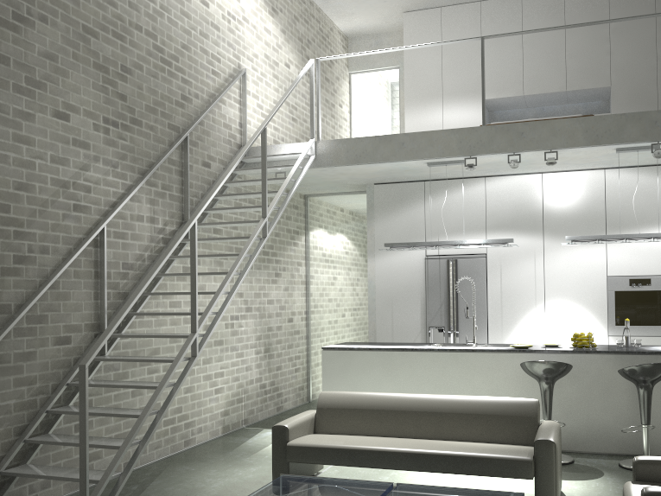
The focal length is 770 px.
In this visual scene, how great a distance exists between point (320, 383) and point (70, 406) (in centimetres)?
558

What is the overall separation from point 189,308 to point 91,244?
68.8 inches

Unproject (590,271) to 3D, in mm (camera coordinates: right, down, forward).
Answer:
(3067, 287, 9242)

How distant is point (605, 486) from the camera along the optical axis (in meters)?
6.08

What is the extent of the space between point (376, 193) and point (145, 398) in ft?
14.7

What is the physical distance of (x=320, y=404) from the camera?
21.1ft

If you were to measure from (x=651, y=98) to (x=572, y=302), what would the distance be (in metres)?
3.71

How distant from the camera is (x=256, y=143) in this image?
9510 mm

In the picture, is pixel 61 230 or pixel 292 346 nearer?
pixel 61 230

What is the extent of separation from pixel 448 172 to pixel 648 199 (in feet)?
7.53

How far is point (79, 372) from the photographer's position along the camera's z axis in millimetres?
4593

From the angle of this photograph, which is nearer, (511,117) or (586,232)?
(586,232)

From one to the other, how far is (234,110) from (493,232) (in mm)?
3499

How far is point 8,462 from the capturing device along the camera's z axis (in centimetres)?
508

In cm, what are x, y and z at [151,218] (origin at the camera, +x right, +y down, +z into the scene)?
(-167, -28, 711)

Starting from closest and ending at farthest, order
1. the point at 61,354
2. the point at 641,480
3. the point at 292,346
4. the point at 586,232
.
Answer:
the point at 641,480, the point at 61,354, the point at 586,232, the point at 292,346

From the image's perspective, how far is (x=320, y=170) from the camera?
29.7ft

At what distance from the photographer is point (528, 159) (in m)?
8.59

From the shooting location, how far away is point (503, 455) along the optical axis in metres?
5.29

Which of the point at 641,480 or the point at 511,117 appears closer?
the point at 641,480

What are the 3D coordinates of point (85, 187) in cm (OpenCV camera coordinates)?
(-199, -50, 617)

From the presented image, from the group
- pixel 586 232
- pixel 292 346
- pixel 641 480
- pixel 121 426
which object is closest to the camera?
pixel 641 480

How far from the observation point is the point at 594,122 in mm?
7891
